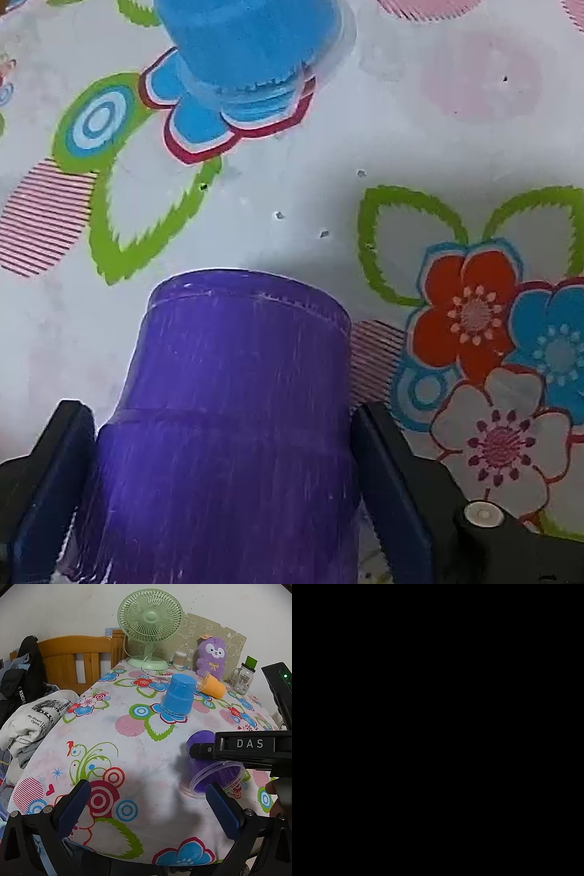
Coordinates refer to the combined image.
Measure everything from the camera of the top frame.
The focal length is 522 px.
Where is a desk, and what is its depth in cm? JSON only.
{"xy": [520, 74], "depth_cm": 15.5}
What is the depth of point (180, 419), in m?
0.095
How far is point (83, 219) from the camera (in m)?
0.212
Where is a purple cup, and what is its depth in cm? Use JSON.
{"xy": [225, 454], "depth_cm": 9.1}
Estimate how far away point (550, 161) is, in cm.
14.1
